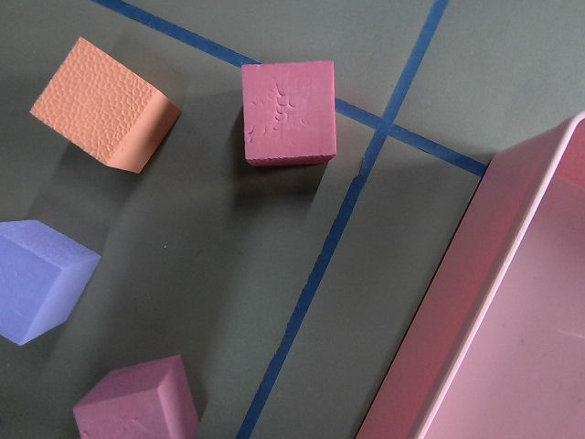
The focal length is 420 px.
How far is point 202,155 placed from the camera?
1.089 feet

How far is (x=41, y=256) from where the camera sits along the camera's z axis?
277 millimetres

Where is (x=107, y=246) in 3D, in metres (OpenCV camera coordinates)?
(-0.147, 0.022, 0.334)

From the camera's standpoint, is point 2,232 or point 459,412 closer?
point 2,232

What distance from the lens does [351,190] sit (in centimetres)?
33.4

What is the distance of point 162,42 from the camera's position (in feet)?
1.078

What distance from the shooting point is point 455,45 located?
33.0cm

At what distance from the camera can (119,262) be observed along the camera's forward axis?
1.098 feet

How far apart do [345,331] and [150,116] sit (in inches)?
8.53

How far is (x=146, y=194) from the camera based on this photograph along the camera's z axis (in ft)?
1.092

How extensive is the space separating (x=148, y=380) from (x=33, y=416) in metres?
0.123

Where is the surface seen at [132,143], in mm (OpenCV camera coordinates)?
(-109, -50, 285)

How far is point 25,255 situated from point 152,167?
107 millimetres

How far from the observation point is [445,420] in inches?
13.34

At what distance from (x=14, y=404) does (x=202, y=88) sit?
0.969ft

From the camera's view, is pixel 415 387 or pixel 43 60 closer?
pixel 415 387

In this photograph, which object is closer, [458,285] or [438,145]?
[458,285]

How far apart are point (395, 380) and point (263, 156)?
0.627 feet

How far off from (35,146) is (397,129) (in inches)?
11.19

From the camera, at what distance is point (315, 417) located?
34.0cm

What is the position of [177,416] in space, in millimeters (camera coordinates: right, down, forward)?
(-83, 141, 301)
